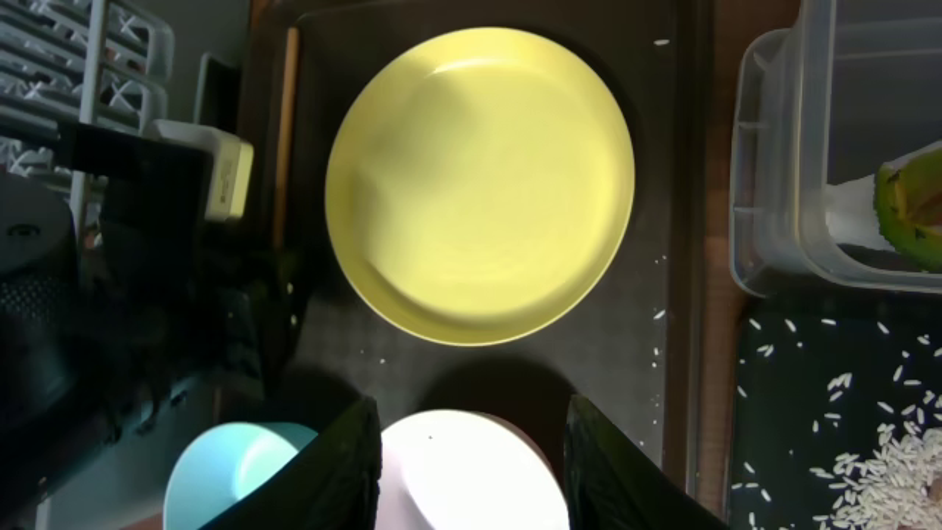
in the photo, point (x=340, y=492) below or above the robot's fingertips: below
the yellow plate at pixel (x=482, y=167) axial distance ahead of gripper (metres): 0.217
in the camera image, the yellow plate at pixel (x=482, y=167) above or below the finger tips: above
